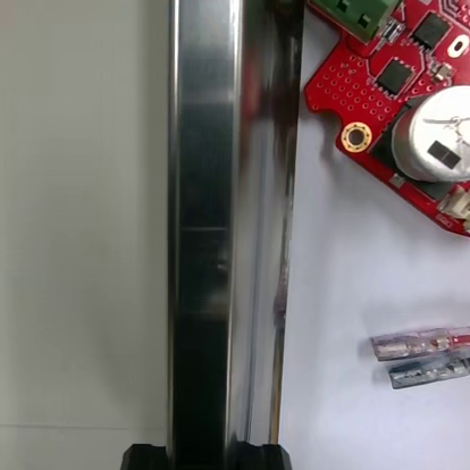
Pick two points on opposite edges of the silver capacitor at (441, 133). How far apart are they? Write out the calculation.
Physical size ≈ 1.5 cm
Endpoints: (441, 90), (441, 181)
Apparent size = 181 - 90 = 91 px
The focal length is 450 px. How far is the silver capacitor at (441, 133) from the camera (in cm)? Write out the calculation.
Depth = focal length · physical size / apparent size = 450 · 1.5 / 91 = 7.4 cm
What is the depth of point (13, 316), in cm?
11.2
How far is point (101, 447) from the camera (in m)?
0.119
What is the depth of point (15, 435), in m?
0.120
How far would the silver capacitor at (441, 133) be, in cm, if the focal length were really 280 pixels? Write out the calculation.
Depth = focal length · physical size / apparent size = 280 · 1.5 / 91 = 4.6 cm
